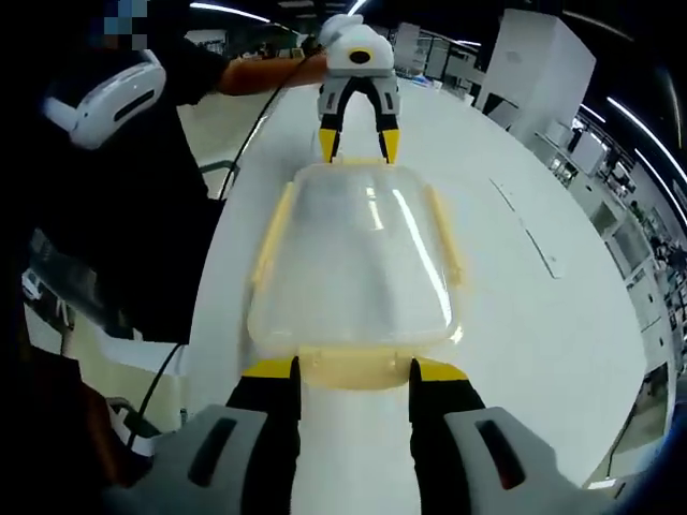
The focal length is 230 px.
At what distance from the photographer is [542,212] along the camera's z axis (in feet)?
1.477

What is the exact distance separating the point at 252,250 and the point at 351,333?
16.5 centimetres

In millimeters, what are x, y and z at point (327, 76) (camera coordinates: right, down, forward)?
(-36, -235, 214)

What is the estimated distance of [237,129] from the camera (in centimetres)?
198.1

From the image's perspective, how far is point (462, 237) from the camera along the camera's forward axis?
1.087 feet

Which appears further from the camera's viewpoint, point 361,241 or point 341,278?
point 361,241

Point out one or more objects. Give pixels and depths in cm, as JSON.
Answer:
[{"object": "yellow end latch", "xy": [355, 368], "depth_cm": 11.4}, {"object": "white table", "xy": [515, 322], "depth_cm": 25.3}]

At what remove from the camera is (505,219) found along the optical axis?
387 mm

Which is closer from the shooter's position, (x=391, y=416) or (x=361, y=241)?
(x=391, y=416)

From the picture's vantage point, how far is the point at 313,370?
11.5 centimetres

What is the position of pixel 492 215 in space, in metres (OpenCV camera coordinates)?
(0.270, -0.094, 0.386)

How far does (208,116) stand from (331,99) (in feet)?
11.958

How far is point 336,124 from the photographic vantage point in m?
0.229

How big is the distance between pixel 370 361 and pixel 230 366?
161 mm

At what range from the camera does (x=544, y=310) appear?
0.270m

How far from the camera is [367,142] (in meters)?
0.484

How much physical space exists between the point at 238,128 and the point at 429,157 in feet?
8.222
